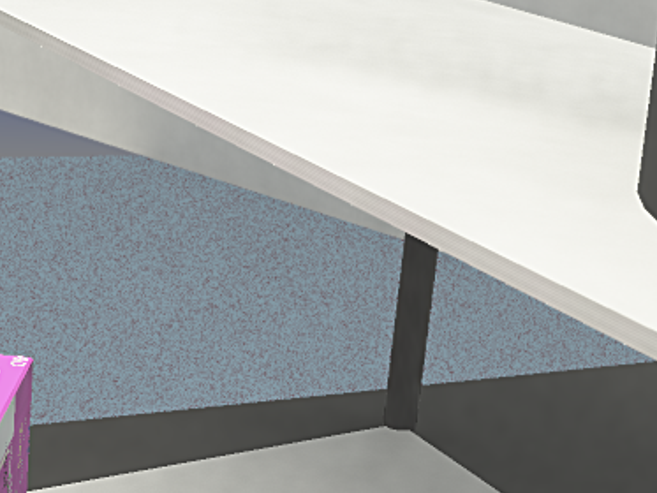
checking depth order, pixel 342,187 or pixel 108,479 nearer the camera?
pixel 342,187

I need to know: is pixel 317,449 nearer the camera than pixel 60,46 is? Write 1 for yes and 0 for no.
0

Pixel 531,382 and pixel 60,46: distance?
473 mm

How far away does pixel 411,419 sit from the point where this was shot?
795 mm

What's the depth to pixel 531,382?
893 mm

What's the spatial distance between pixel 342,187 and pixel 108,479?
388 mm

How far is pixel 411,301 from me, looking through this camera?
774 mm

